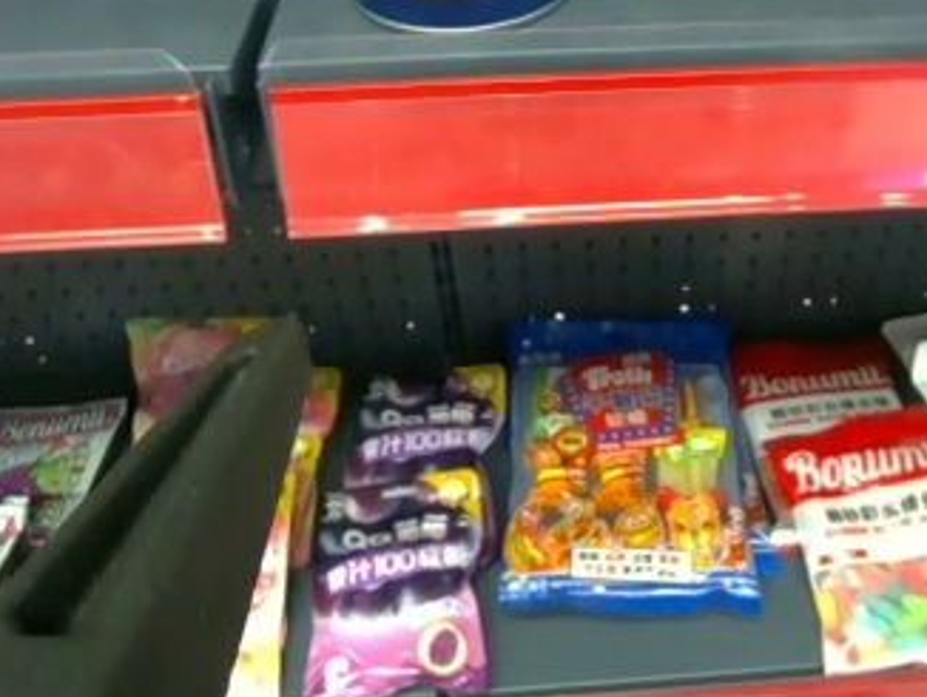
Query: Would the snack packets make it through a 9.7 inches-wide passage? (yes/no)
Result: yes
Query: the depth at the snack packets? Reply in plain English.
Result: It's roughly 24.4 inches from the lens.
